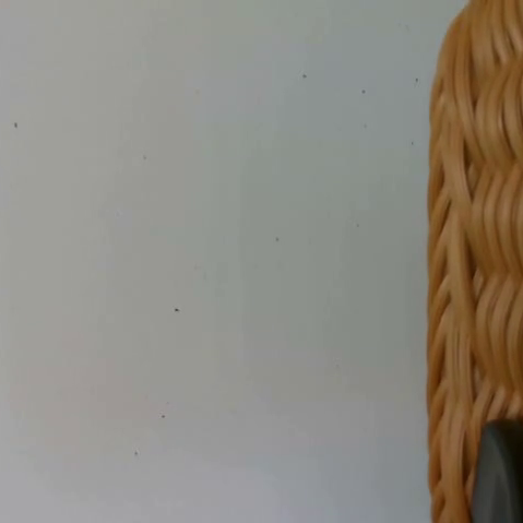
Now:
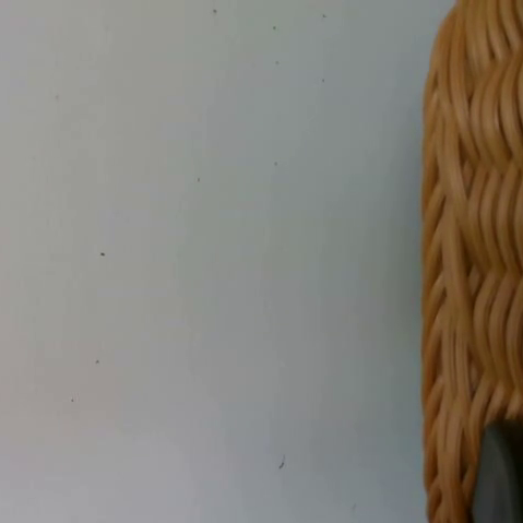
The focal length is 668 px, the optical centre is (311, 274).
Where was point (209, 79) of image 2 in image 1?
[290, 144]
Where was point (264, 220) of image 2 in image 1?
[339, 285]
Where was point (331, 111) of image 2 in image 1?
[416, 178]
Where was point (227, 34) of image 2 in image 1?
[312, 101]
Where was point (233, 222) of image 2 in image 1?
[305, 286]
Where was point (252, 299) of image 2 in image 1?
[321, 367]
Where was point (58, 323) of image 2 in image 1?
[123, 380]
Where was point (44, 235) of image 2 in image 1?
[117, 292]
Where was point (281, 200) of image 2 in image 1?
[357, 266]
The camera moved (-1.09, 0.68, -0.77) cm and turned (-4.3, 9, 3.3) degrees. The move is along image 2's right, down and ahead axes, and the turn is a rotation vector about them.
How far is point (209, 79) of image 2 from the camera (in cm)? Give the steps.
Same point in image 1: (290, 144)
Lens distortion: small
Corrected for the turn = (290, 144) rotated by (4.3, -9, -3.3) degrees = (173, 93)
Shift in x = 173 - 209 = -36 px
Pixels from centre = 173 - 311 = -138 px
Depth = (focal length · move right - pixels from centre · move ahead) / shift = (668 · (-1.09) - (-138) · (-0.77)) / (-36) = (-728.12 - 106.26) / (-36) = -834.38 / (-36) = 23.2 cm
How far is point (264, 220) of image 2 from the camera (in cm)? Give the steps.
Same point in image 1: (339, 285)
Lens distortion: small
Corrected for the turn = (339, 285) rotated by (4.3, -9, -3.3) degrees = (233, 236)
Shift in x = 233 - 264 = -31 px
Pixels from centre = 233 - 311 = -78 px
Depth = (focal length · move right - pixels from centre · move ahead) / shift = (668 · (-1.09) - (-78) · (-0.77)) / (-31) = (-728.12 - 60.06) / (-31) = -788.18 / (-31) = 25.4 cm
